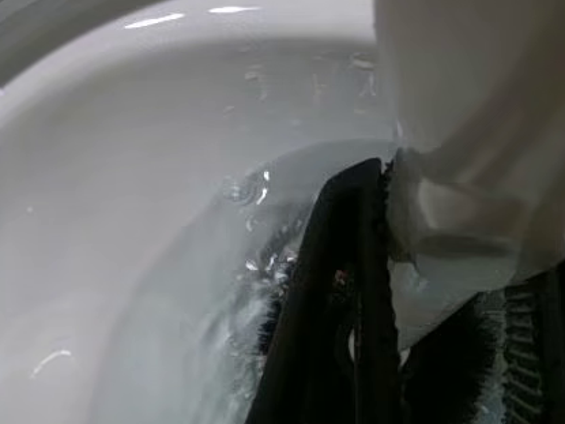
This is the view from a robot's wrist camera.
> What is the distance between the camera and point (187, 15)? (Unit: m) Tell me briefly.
I'd estimate 0.200 m.
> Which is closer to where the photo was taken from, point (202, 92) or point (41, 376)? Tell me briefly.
Point (202, 92), it seems.
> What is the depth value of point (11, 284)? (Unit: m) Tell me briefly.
It's 0.262 m away.
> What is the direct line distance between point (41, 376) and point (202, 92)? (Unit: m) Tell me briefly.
Around 0.110 m.
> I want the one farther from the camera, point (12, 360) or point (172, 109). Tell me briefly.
Point (12, 360) is the farther one.
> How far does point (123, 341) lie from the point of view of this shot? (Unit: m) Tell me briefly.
About 0.275 m.
